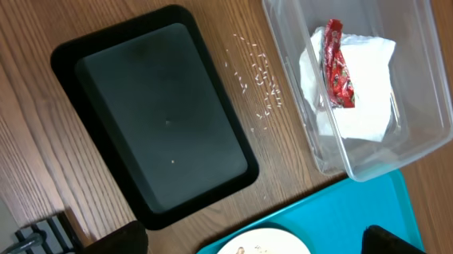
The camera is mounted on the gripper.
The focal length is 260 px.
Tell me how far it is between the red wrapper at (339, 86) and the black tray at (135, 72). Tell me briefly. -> ~30.3 cm
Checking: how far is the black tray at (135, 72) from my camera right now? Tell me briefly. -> Roughly 36.9 cm.
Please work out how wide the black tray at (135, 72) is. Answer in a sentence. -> I'd estimate 20.0 cm.
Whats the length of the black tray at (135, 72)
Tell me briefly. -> Somewhere around 28.9 cm.
